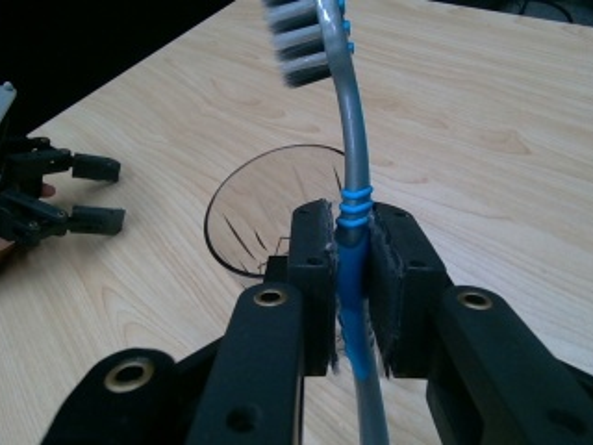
> Distance of the point at 132,76 from the lens? Tell me briefly.
Close to 54.4 cm.
> At what distance from the camera does the toothbrush at 354,162 appear? Tell me briefly.
9.0 cm from the camera.
> Would the point at 291,123 be more than 20 cm from the camera in this shot?
yes
> Tell me which of the point at 330,299 and the point at 134,340 is more distant from the lens. Tell me briefly.
The point at 134,340, I'd say.
